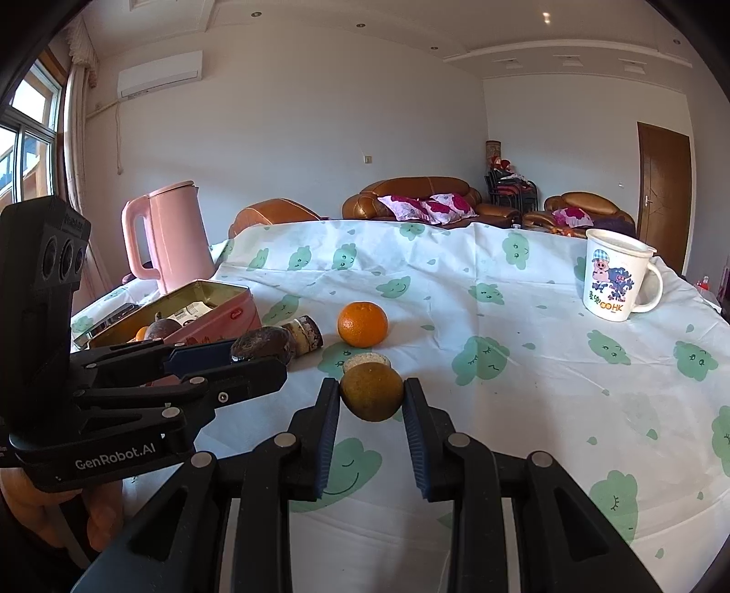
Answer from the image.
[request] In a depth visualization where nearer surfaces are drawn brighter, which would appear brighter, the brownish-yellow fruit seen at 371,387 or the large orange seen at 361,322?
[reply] The brownish-yellow fruit
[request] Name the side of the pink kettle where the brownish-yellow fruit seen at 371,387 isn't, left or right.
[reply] Left
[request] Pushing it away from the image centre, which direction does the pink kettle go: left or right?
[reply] Left
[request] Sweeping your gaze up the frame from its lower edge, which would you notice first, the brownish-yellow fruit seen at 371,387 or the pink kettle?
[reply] The brownish-yellow fruit
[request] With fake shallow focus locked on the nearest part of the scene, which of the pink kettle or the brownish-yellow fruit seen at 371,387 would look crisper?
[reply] The brownish-yellow fruit
